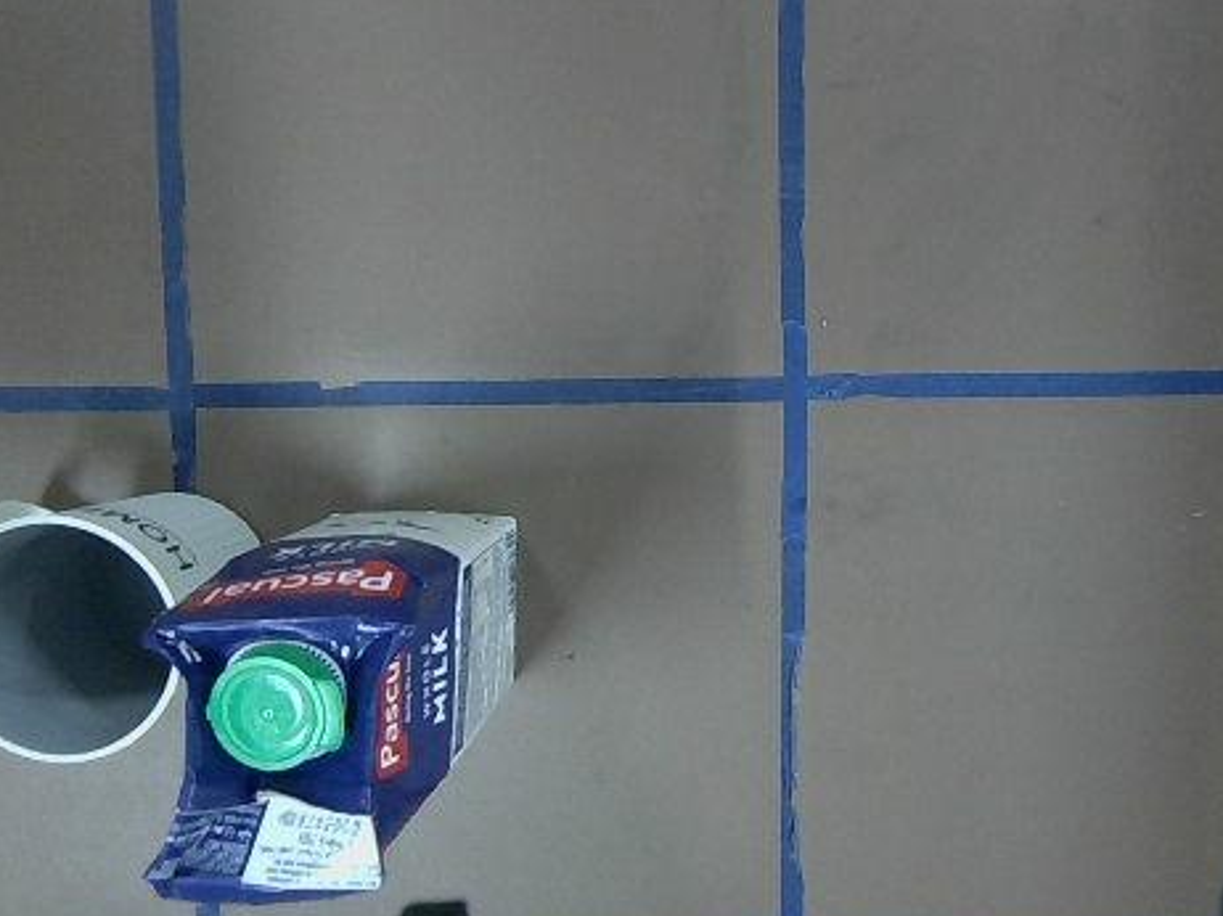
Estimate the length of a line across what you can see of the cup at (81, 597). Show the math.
True size ≈ 8.6 cm
Edge pixels: (76, 505), (90, 762)
Apparent size = √((90 - 76)² + (762 - 505)²) = 257 px
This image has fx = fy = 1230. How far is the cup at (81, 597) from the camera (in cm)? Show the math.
Depth = focal length · true size / apparent size = 1230 · 8.6 / 257 = 41.2 cm
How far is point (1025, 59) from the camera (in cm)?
49.2
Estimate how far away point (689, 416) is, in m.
0.502
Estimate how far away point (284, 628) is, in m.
0.320
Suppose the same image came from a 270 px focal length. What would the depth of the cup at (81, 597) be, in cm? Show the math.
Depth = focal length · true size / apparent size = 270 · 8.6 / 257 = 9.0 cm
